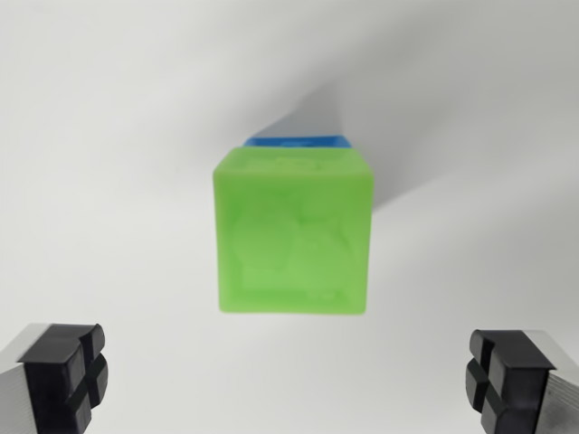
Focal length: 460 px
**Question:** Kindly provide the distance between pixel [82, 191] and pixel [41, 138]. I need it in mm. Roughly is fine. Just the number.
**Answer:** 35

**Question:** What's the depth of pixel [363, 101] in this frame? I need it in mm. Roughly is fine. Just the number.
**Answer:** 245

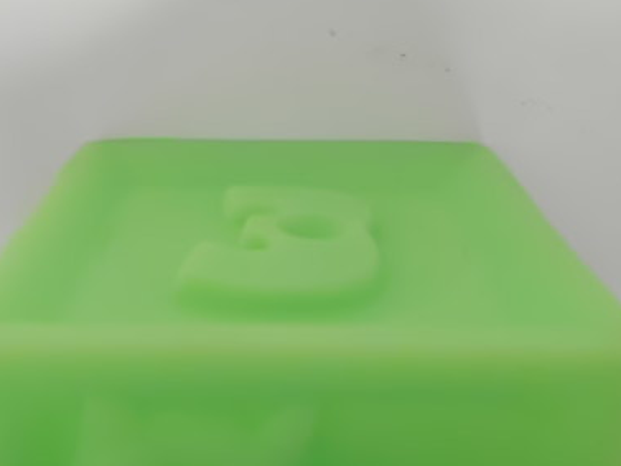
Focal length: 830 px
**Question:** Kindly provide the distance between pixel [496, 391] and pixel [229, 397]. I need it in mm. Roughly is fine. Just the number.
**Answer:** 22

**Question:** What's the depth of pixel [213, 147] in this frame? I need it in mm. Roughly is fine. Just the number.
**Answer:** 108

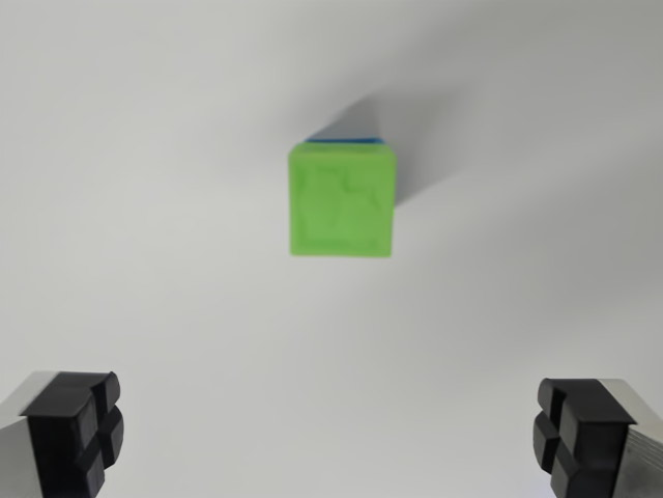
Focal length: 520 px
**Question:** Kindly provide the distance between pixel [538, 261] and pixel [463, 381]. I need it in mm. Roughly is fine. Just the number.
**Answer:** 110

**Question:** What's the depth of pixel [538, 261] in this frame? I need it in mm. Roughly is fine. Just the number.
**Answer:** 384

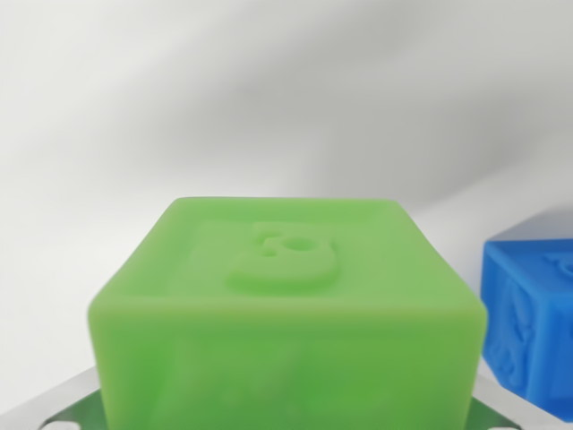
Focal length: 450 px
**Question:** Kindly provide the distance between pixel [486, 180] and pixel [112, 238]. I need it in mm. Roughly is fine. Just the number.
**Answer:** 165

**Question:** What's the depth of pixel [112, 238] in this frame? I need it in mm. Roughly is fine. Just the number.
**Answer:** 203

